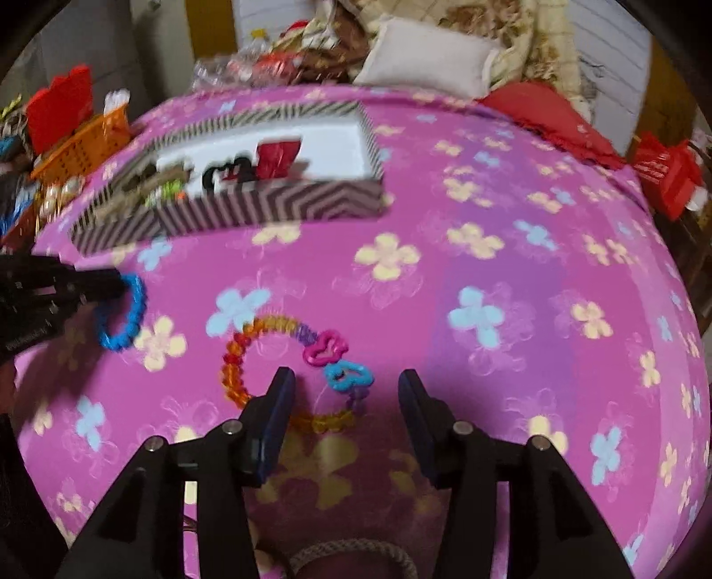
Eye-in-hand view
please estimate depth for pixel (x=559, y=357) ~13.0 cm
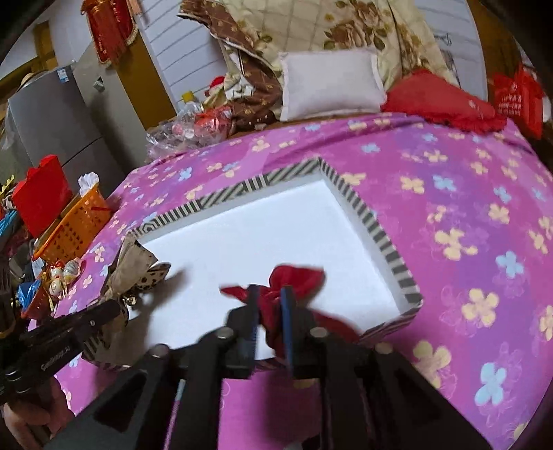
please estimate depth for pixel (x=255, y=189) ~28.7 cm
